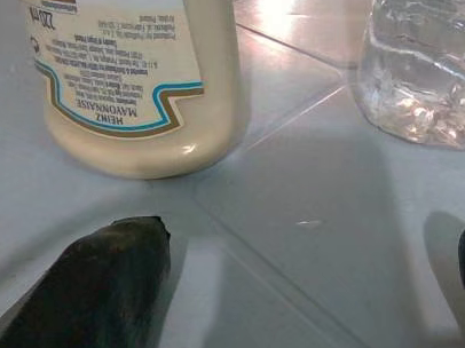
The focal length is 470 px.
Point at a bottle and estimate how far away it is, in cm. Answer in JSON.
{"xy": [133, 28], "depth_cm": 10.3}
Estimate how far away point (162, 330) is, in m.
0.10
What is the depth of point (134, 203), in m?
0.13
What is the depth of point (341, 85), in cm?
19.1
